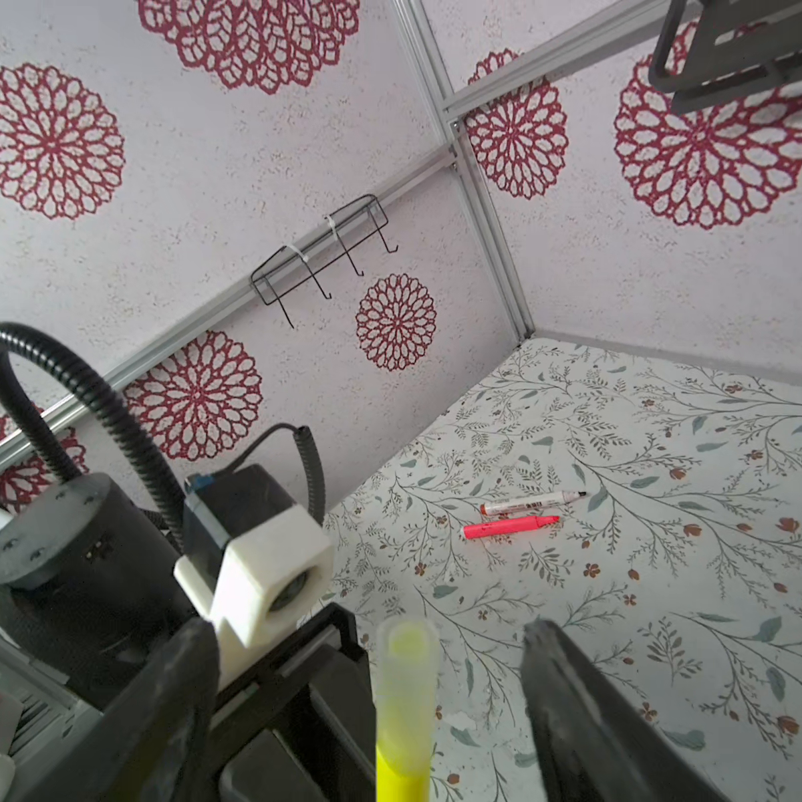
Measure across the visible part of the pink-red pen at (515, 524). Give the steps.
Physical size ≈ 11.8 cm
Endpoints: (463, 532), (559, 519)
Size in pixels = √((559 - 463)² + (532 - 519)²) = 97 px
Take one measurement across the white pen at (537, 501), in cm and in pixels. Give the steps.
Physical size ≈ 13.2 cm
Endpoints: (480, 512), (587, 493)
Size in pixels = √((587 - 480)² + (512 - 493)²) = 109 px
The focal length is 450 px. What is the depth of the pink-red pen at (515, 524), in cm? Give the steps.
Distance from the camera = focal length · physical size / size in pixels = 450 · 11.8 / 97 = 54.7 cm
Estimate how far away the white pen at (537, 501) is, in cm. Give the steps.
Distance from the camera = focal length · physical size / size in pixels = 450 · 13.2 / 109 = 54.5 cm
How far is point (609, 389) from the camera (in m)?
0.670
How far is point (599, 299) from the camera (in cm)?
75.3
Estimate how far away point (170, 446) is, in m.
0.723
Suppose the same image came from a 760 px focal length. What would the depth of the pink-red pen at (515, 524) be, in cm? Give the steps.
Distance from the camera = focal length · physical size / size in pixels = 760 · 11.8 / 97 = 92.5 cm
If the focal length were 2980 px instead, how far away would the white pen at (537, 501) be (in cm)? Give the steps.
Distance from the camera = focal length · physical size / size in pixels = 2980 · 13.2 / 109 = 360.9 cm
